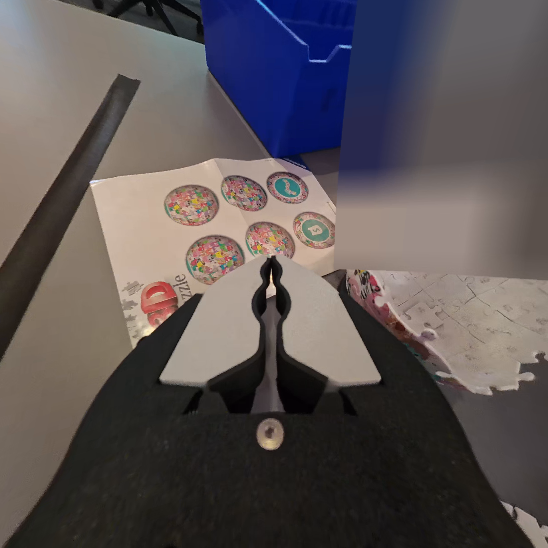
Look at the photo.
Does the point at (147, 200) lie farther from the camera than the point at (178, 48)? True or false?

false

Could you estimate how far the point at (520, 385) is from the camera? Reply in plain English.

From the lens, the point at (520, 385) is about 19.8 centimetres away.

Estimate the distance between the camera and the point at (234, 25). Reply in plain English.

The point at (234, 25) appears at a camera distance of 22.2 centimetres.

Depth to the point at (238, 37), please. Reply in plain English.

The point at (238, 37) has a depth from the camera of 22.4 centimetres.

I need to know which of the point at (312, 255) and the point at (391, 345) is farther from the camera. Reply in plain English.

Measured from the camera, the farther of the point at (312, 255) and the point at (391, 345) is the point at (312, 255).

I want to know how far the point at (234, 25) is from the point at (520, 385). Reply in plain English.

The real-world distance between the point at (234, 25) and the point at (520, 385) is approximately 41.9 centimetres.

